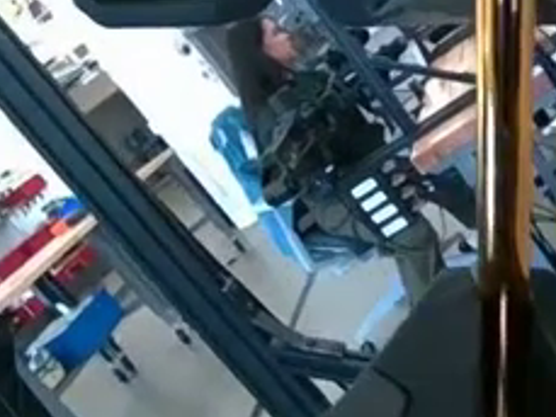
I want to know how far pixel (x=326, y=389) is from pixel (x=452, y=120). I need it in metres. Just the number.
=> 1.34
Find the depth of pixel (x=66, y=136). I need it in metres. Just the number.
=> 0.62
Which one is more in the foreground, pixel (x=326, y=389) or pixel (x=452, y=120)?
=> pixel (x=326, y=389)
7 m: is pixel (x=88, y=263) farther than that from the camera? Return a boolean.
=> false
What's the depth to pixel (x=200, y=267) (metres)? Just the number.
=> 0.63
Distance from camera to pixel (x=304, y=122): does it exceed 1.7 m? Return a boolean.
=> true
